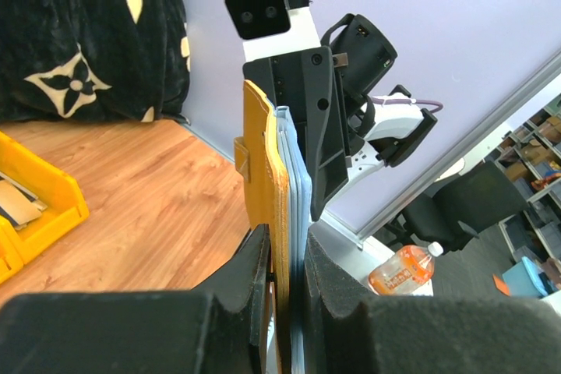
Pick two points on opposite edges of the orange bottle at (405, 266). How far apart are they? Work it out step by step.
Real span: about 9.4 cm
Edge pixels: (395, 253), (421, 285)
Span in pixels = sqrt((421 - 395)^2 + (285 - 253)^2) = 41 px
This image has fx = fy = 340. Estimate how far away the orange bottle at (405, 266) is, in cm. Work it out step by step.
Depth = focal length * real span / span in pixels = 340 * 9.4 / 41 = 78.0 cm
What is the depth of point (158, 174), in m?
0.728
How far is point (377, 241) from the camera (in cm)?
105.6
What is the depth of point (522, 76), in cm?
71.1
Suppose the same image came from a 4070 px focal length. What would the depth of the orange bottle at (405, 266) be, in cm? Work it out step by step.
Depth = focal length * real span / span in pixels = 4070 * 9.4 / 41 = 933.1 cm
